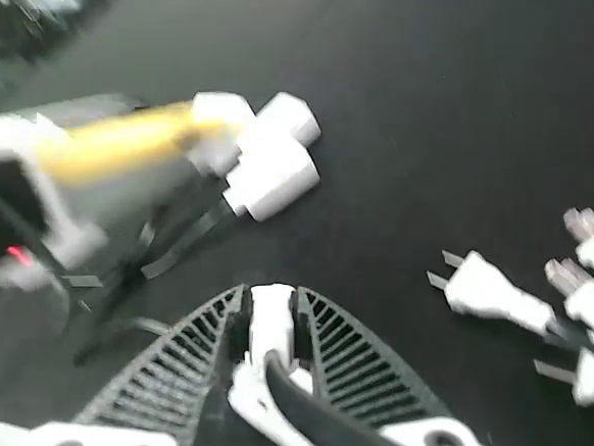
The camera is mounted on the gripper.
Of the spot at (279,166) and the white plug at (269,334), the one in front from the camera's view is the white plug at (269,334).
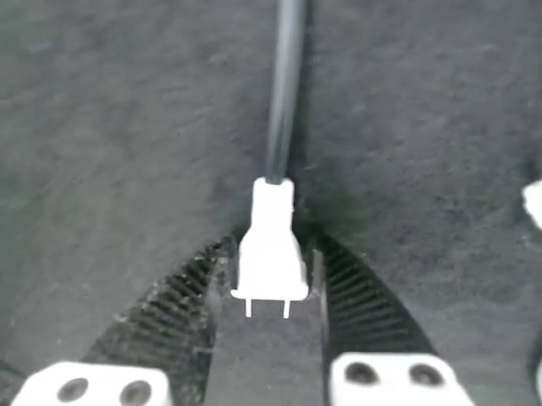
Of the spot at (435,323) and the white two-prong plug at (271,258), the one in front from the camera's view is the white two-prong plug at (271,258).
